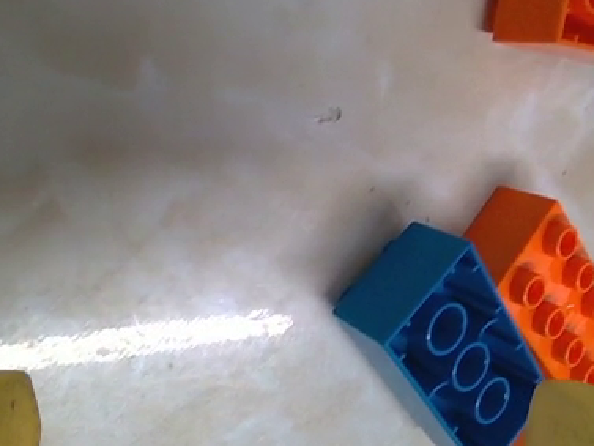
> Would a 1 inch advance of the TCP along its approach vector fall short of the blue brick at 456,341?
Yes.
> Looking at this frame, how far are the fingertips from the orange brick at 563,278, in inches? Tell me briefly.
Right now, the orange brick at 563,278 is 4.5 inches from the gripper tips.
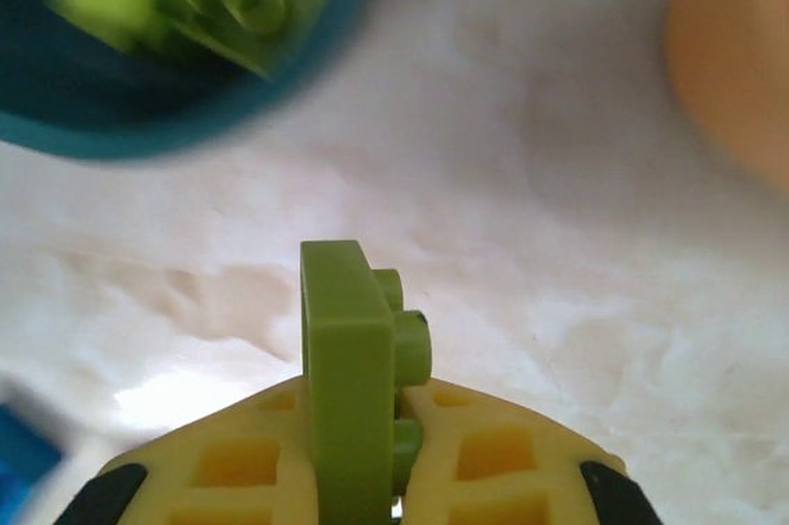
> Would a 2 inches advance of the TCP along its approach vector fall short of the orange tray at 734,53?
No.
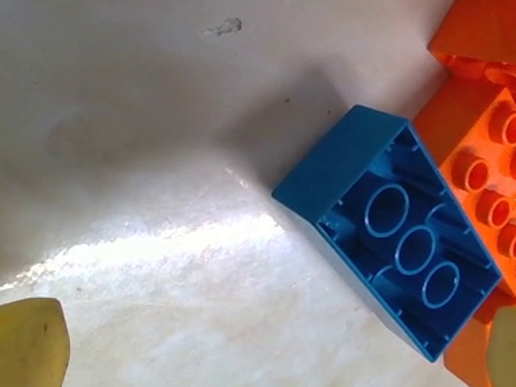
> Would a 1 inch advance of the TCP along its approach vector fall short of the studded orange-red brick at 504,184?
Yes.
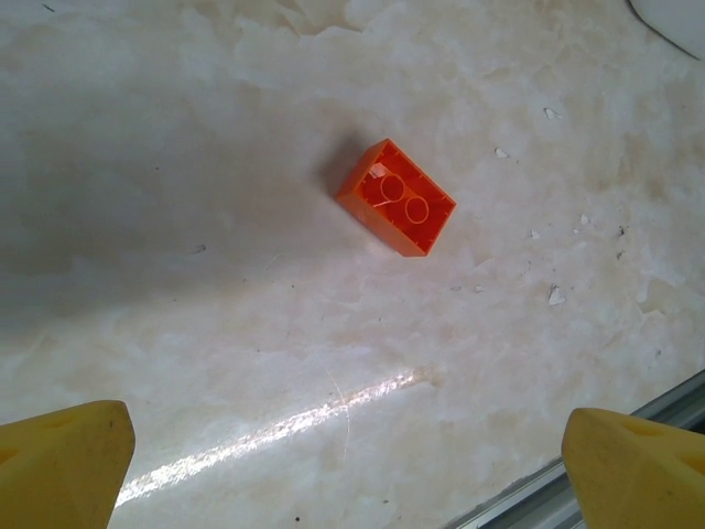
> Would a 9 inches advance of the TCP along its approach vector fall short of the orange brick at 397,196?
No.
